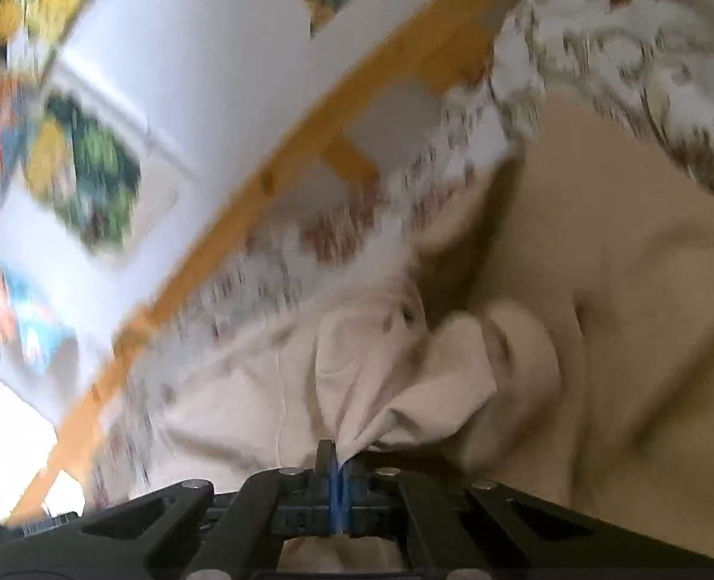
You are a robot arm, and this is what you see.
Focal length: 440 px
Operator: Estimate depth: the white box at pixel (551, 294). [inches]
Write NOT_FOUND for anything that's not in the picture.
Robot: NOT_FOUND
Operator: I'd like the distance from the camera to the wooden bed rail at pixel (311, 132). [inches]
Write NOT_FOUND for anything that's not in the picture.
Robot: It's roughly 24.8 inches from the lens.
